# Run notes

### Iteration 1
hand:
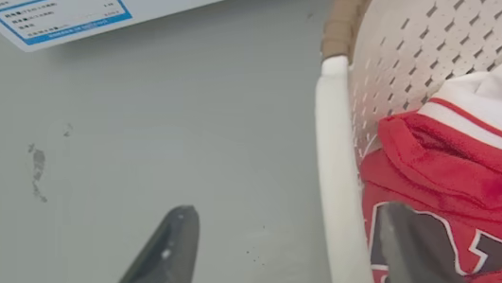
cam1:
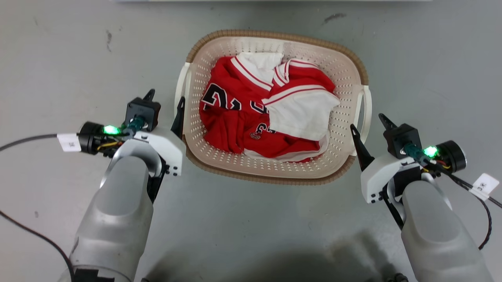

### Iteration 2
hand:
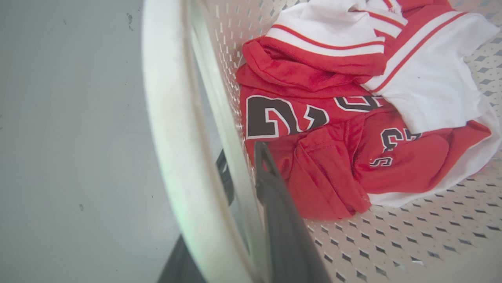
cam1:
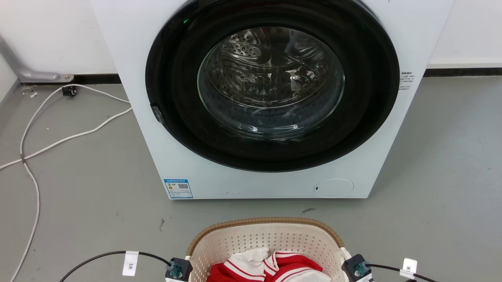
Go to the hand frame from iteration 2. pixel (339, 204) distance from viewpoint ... 7.6 inches
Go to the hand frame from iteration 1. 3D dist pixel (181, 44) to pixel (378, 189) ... 7.2 inches
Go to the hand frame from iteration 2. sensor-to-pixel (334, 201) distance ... 7.6 inches
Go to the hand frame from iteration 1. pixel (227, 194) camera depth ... 12.5 inches
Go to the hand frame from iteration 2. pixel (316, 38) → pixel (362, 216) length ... 7.3 inches
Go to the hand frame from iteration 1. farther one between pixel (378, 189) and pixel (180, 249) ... pixel (378, 189)
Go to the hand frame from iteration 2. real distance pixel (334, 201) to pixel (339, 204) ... 0.2 inches
